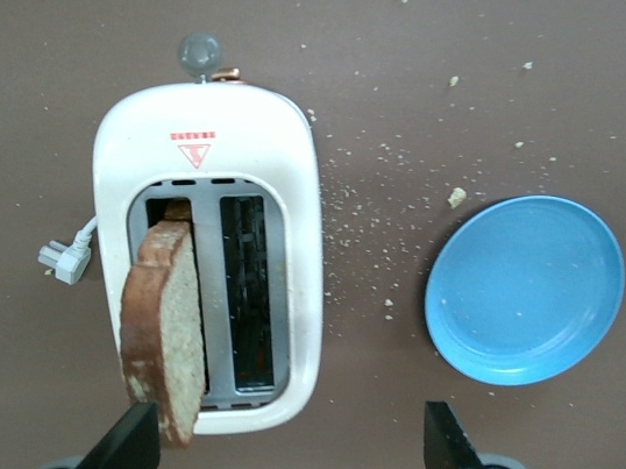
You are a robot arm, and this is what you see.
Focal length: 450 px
In the wrist camera image, what side-to-side and up-down translation aligns the tool tip with the white toaster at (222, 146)? Reply in plain English.
Answer: Before approaching the white toaster, the arm must first move 0.043m to the left and 0.106m up.
What's the approach distance from the fingertips to the white toaster? Reply in plain English.
Answer: Along the tool axis, the white toaster sits beyond the tool tip by 0.088m.
On which side, left or right, of the fingers is the blue plate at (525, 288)? Reply in plain English.
Answer: For alignment with the blue plate, the direction of travel is right.
what's the forward distance to the blue plate from the fingertips along the tool axis
Reply in plain English.
Answer: In the gripper's forward direction, the gap from the tips to the blue plate measures 0.287m.
